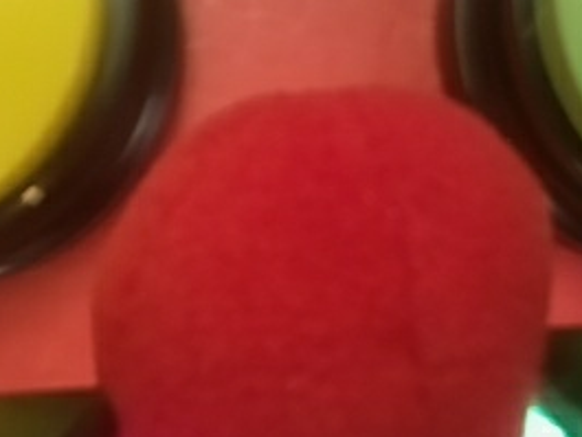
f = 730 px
Is the camera more than 6 centimeters away from pixel (124, 49)? Yes or no? yes
Camera distance of pixel (561, 170)? Reply in plain English. Estimated at 11.9 centimeters.
Is pixel (40, 242) at less than 29 centimeters from the camera? Yes or no? yes
How far is pixel (561, 170) located from pixel (20, 306)? Reply in plain English. Estimated: 9.8 centimeters.
what is distance between pixel (244, 82) and pixel (365, 53)
Reply in plain English. roughly 2.3 centimeters
How far does pixel (312, 73) lie from the point of view of this shot? Reply in plain English. Somewhere near 13.5 centimeters.
How far is pixel (244, 82) from where the picture was taken? Reply in plain English. Somewhere near 13.5 centimeters.
